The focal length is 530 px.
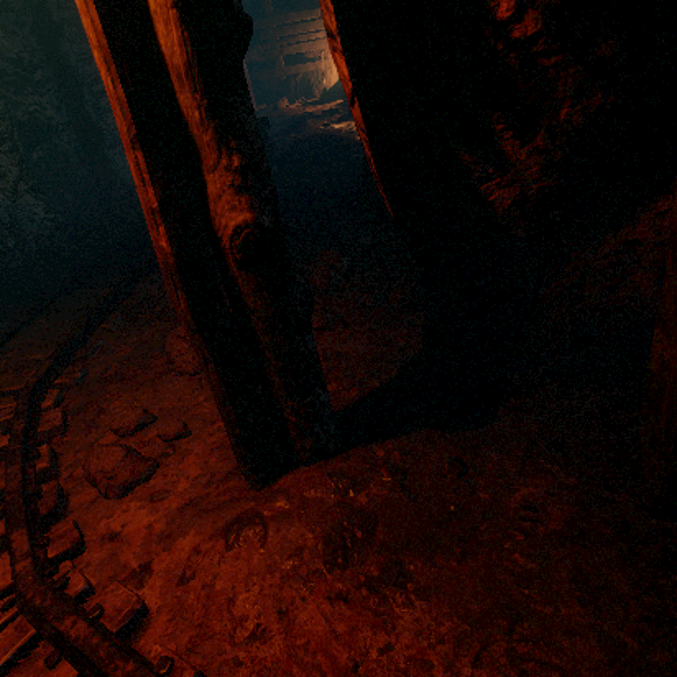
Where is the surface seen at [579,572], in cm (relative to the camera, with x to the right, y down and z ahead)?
(94, 89, 217)

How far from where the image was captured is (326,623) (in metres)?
2.24

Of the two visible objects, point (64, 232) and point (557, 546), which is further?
point (64, 232)

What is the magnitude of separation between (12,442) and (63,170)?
5729mm

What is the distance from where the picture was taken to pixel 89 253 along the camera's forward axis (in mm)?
6444

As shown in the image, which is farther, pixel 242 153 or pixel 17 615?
pixel 17 615

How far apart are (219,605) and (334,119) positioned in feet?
36.1

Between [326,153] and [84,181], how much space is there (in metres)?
3.85

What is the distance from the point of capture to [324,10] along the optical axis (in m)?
2.55

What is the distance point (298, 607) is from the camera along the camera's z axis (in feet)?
7.62

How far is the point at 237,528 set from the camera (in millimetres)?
2608

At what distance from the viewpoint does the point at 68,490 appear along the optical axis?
3205mm

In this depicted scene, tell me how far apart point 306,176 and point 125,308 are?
3878 mm

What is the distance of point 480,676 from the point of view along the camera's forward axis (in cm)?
197

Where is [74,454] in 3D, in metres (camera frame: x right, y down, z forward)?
(-1.66, 0.70, 3.43)

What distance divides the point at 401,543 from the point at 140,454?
5.52ft

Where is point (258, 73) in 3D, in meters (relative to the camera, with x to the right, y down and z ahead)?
(-2.30, -7.70, 14.34)

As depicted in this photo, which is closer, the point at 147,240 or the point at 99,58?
the point at 99,58

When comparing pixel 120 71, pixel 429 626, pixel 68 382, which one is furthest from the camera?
pixel 68 382

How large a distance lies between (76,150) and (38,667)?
283 inches

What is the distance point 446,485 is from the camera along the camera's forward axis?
2.73m

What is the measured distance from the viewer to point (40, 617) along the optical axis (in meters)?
2.37

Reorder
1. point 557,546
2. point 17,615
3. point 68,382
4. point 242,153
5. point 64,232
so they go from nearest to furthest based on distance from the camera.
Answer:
point 242,153 → point 557,546 → point 17,615 → point 68,382 → point 64,232
